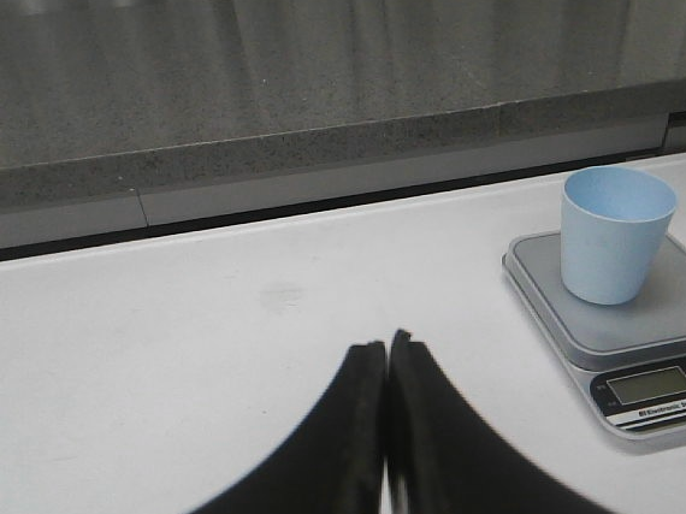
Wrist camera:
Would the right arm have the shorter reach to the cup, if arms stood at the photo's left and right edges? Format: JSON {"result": "yes"}
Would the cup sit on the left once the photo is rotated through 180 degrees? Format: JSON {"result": "yes"}
